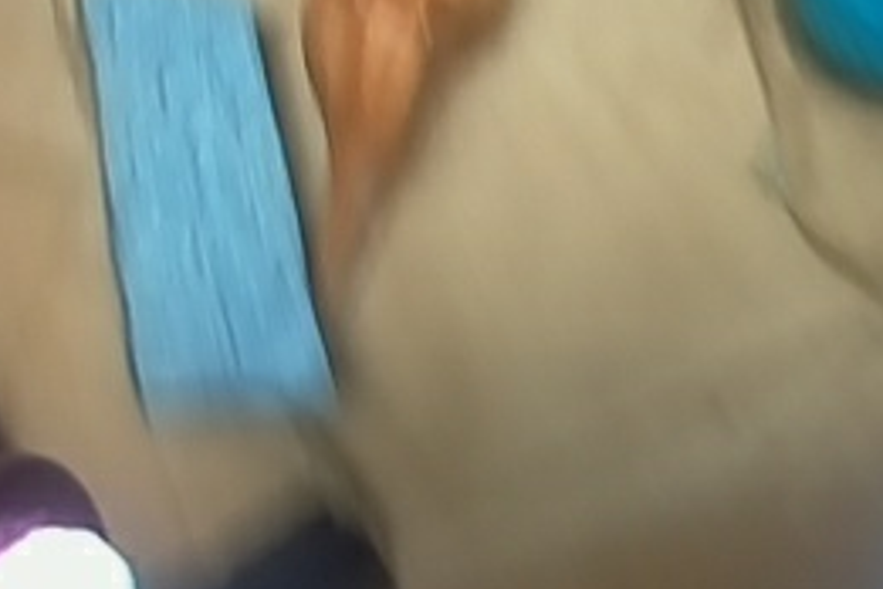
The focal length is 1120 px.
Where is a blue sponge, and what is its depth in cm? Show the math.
Pixel: (201, 187)
Edges: (109, 201), (289, 172)
Span in pixels = √((289 - 109)² + (201 - 172)²) = 182 px
Actual span ≈ 2.7 cm
Distance = focal length · actual span / span in pixels = 1120 · 2.7 / 182 = 16.6 cm
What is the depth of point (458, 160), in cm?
19.2
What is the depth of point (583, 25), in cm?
19.4
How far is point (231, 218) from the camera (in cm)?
16.8
